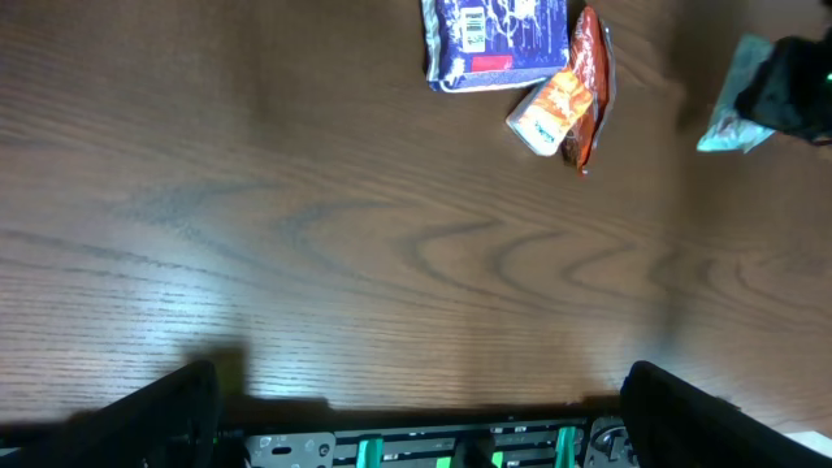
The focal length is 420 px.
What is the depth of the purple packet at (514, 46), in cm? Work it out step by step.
Physical span: about 12.5 cm
Edges: (428, 46), (568, 46)
Span in the image = 568 - 428 = 140 px
Depth = focal length * physical span / span in the image = 420 * 12.5 / 140 = 37.5 cm
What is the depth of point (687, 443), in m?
0.073
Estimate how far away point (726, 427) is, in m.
0.065
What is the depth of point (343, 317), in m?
0.381
